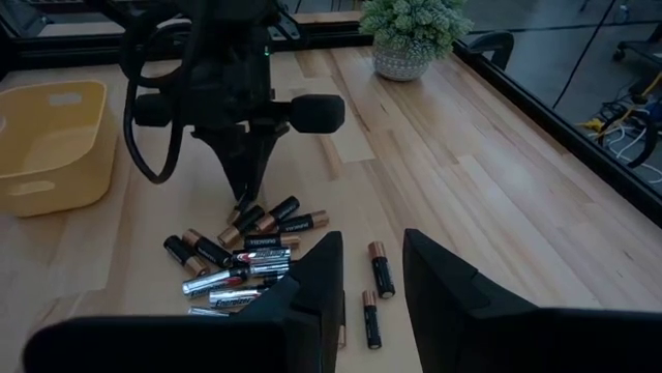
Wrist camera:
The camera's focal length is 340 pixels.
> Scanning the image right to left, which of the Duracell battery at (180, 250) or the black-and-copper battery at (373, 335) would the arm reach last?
the Duracell battery
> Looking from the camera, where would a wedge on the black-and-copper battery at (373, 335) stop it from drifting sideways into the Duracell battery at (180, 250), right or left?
left
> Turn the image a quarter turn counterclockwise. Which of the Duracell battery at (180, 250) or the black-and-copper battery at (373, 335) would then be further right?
the black-and-copper battery
